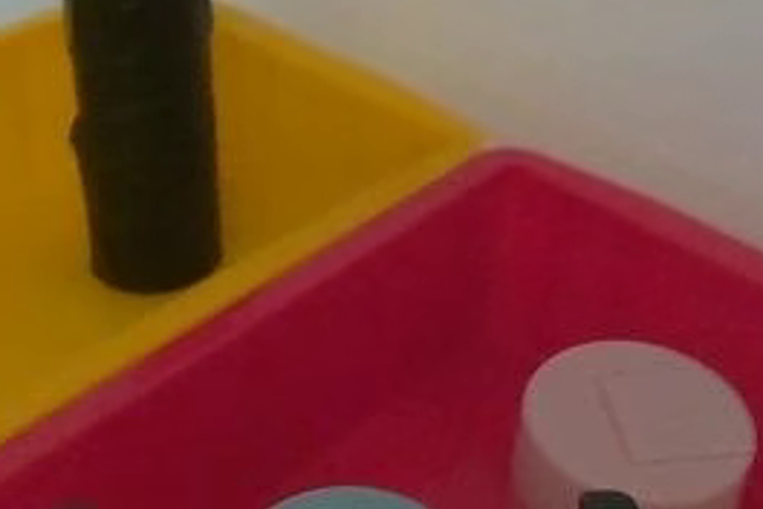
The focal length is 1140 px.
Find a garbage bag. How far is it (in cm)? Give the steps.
Position in the image: (137, 47)
Endpoints: (72, 36), (213, 33)
Size in pixels = √((213 − 72)² + (36 − 33)²) = 141 px
True size ≈ 4.1 cm
Distance = focal length × true size ÷ size in pixels = 1140 × 4.1 ÷ 141 = 33.1 cm
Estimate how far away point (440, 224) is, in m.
0.333
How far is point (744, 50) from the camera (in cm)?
34.9
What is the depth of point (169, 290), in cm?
39.4
